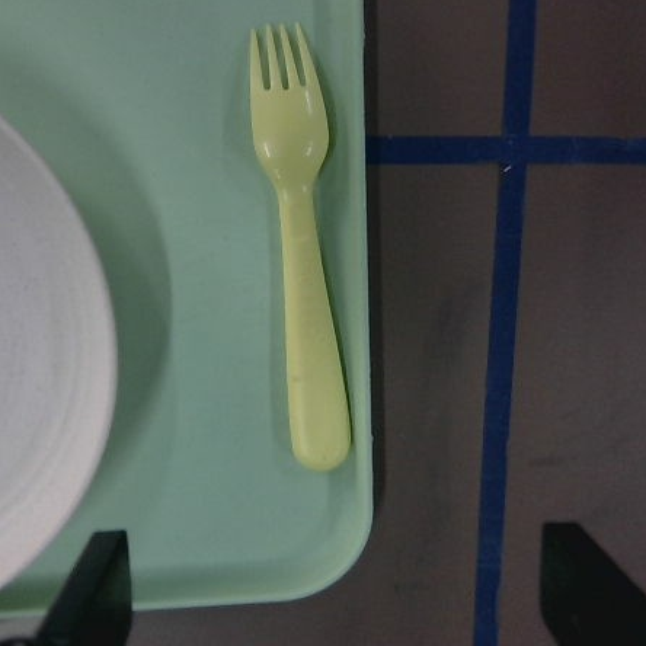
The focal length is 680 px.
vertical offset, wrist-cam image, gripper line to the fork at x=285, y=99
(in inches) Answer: up 4.6 inches
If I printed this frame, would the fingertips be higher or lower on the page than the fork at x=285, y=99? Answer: lower
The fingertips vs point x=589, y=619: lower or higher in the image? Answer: higher
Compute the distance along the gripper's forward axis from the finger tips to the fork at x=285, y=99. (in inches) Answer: approx. 3.0 inches
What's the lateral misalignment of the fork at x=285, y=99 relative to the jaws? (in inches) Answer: left 0.4 inches
